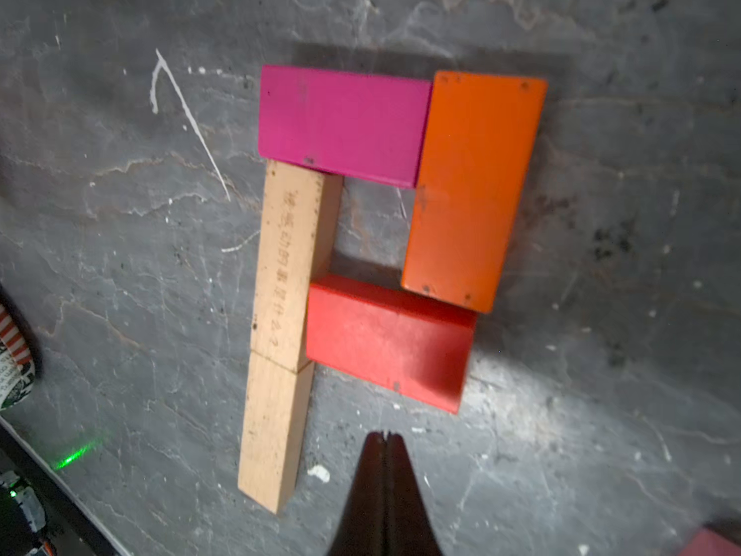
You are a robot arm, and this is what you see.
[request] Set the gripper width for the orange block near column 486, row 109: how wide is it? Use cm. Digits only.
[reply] 2.9
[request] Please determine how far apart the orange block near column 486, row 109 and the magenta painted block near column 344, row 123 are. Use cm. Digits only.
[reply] 4.3
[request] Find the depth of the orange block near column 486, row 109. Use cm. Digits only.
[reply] 8.8
